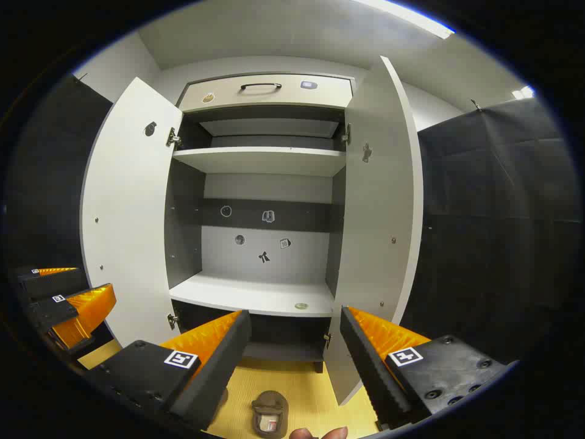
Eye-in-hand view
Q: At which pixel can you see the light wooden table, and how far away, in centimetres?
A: Can't see any light wooden table
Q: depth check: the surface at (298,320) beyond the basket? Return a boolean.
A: Not in the image
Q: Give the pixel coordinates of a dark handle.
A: (261,84)
